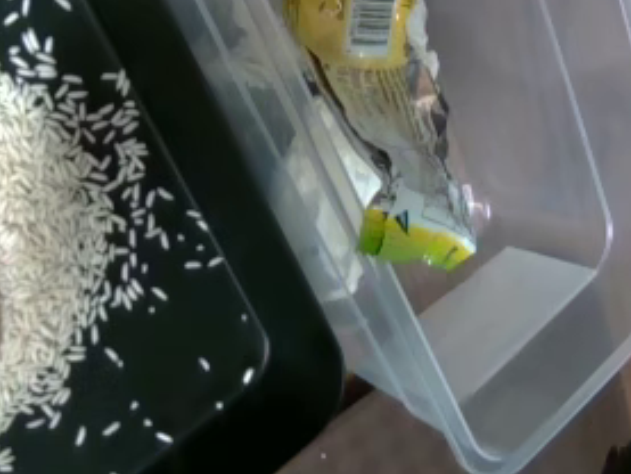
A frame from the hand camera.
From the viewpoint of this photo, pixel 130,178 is 264 mm away.
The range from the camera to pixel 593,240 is 317 mm.
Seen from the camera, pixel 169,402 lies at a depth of 287 mm.
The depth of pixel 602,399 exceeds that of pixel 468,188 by 81 mm.
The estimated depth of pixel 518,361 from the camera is 290 mm.
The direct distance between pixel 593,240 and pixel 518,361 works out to 66 mm.
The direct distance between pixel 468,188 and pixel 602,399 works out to 171 mm.
